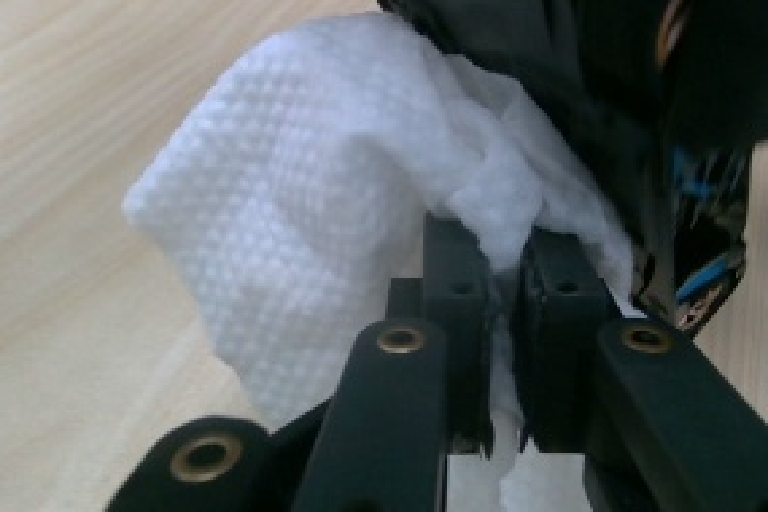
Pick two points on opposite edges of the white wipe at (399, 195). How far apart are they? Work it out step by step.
Physical size ≈ 6.8 cm
Opposite edges: (204, 323), (534, 108)
Size in the image = sqrt((534 - 204)^2 + (323 - 108)^2) = 394 px
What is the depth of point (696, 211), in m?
0.093
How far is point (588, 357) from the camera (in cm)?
7.4
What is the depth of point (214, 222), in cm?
9.9
